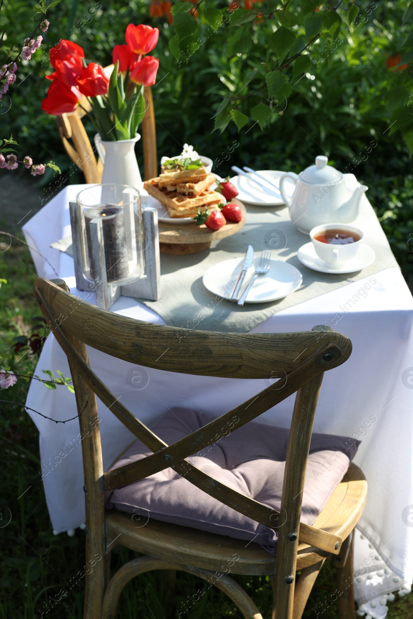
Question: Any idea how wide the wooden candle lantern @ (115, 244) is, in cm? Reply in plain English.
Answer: The wooden candle lantern @ (115, 244) is approximately 17.4 centimetres in width.

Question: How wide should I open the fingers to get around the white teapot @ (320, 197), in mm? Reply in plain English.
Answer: The span of the white teapot @ (320, 197) from edge to edge is 181 millimetres.

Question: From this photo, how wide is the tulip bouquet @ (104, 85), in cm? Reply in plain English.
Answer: Measured across, the tulip bouquet @ (104, 85) comes to 27.4 centimetres.

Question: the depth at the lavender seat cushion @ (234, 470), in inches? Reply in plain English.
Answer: The camera is separated from the lavender seat cushion @ (234, 470) by 62.7 inches.

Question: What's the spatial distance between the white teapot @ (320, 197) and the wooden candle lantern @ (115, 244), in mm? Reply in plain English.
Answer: The distance from the white teapot @ (320, 197) to the wooden candle lantern @ (115, 244) is 506 millimetres.

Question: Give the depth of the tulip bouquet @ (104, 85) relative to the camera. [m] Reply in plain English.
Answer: From the lens, the tulip bouquet @ (104, 85) is about 1.781 metres away.

